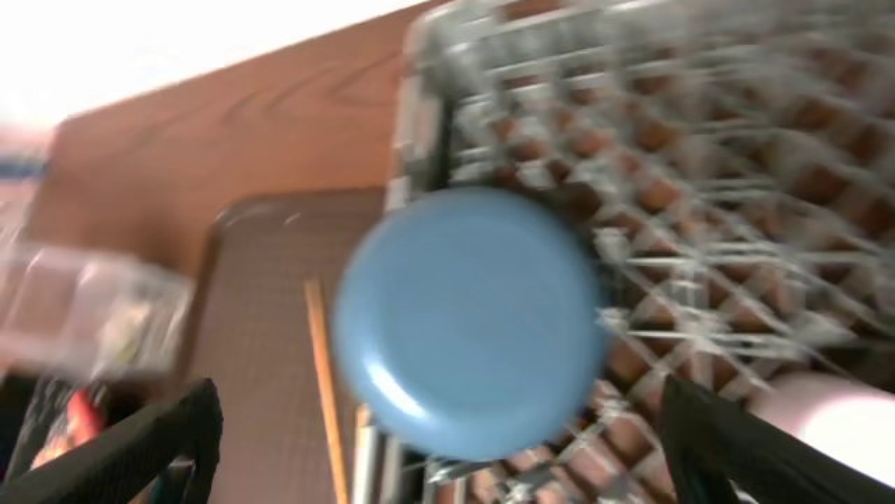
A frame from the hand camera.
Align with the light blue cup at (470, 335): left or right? That's right.
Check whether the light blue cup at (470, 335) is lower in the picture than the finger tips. No.
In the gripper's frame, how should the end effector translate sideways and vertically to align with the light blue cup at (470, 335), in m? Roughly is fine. You'd move 0.02 meters right and 0.10 meters down.
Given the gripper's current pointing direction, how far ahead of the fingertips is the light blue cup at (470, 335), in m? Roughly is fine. Close to 0.17 meters.
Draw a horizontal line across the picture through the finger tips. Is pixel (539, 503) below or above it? Pixel (539, 503) appears below the finger tips in the picture.
